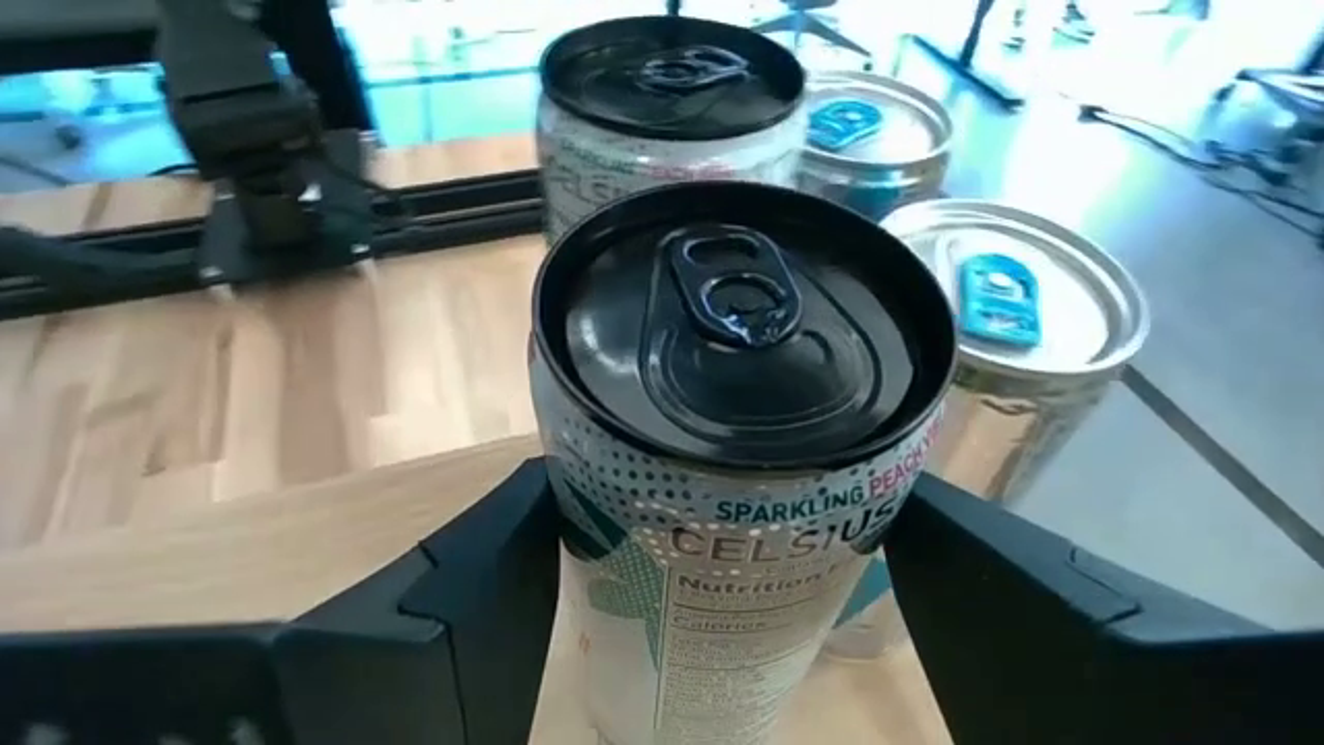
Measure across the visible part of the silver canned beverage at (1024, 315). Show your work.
Actual size ≈ 5.3 cm
Opposite edges: (1004, 206), (1051, 456)
Size in the image = √((1051 - 1004)² + (456 - 206)²) = 254 px
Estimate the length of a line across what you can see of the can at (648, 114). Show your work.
Actual size ≈ 5.6 cm
Opposite edges: (537, 142), (804, 77)
Size in the image = √((804 - 537)² + (142 - 77)²) = 275 px
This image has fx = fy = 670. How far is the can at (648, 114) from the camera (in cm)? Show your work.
Depth = focal length × actual size / size in the image = 670 × 5.6 / 275 = 13.6 cm
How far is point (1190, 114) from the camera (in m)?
2.73
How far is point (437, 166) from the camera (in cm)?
64.8
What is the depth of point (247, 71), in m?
0.45
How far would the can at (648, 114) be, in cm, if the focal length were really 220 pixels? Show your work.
Depth = focal length × actual size / size in the image = 220 × 5.6 / 275 = 4.5 cm
